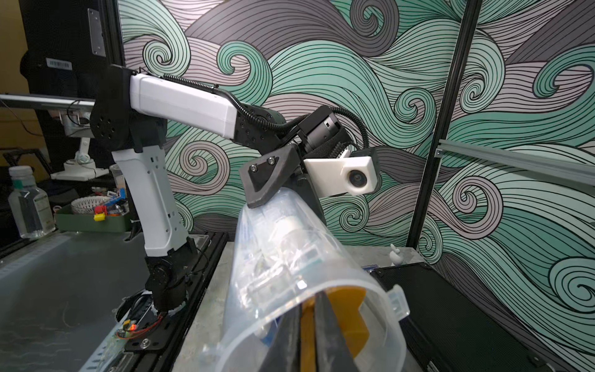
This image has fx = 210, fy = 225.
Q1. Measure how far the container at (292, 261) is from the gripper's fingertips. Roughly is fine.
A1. 2 cm

